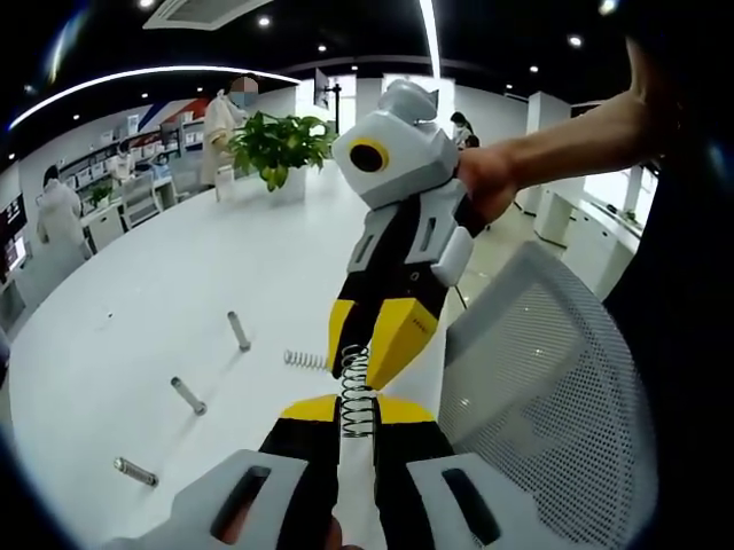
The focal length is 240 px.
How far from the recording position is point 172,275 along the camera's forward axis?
1.336 ft

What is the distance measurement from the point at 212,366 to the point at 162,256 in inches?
17.59

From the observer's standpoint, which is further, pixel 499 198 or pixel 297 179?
pixel 297 179

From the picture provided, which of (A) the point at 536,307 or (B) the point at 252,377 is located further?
(B) the point at 252,377

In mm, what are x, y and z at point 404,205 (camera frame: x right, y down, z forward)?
(31, -58, 166)

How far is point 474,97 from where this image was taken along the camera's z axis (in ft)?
11.912

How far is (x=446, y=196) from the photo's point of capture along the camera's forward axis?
13.7 cm

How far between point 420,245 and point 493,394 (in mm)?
211

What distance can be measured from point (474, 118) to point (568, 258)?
3782 millimetres

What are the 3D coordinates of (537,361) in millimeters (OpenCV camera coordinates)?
(180, 77, 192)

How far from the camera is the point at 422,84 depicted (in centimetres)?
379.8

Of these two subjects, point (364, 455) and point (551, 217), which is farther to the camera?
point (551, 217)

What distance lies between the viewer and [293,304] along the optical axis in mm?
356

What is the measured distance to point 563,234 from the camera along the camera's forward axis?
272.7 cm

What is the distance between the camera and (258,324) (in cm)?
31.7

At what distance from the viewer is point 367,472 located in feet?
0.558

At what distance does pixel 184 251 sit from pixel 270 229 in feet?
0.793
